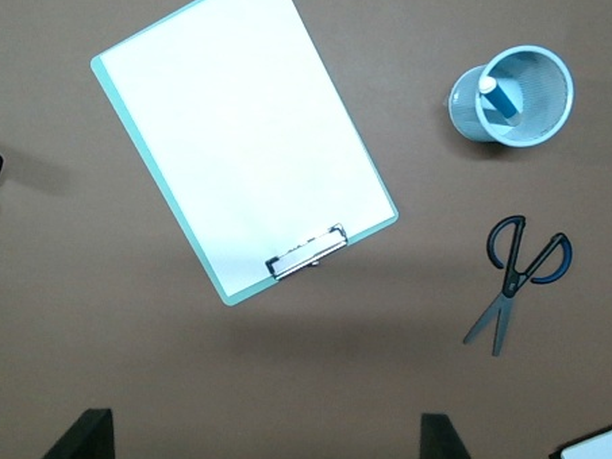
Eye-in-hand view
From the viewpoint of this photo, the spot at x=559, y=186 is 579mm away.
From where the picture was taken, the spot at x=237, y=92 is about 566mm away.
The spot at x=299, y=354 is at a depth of 606mm.
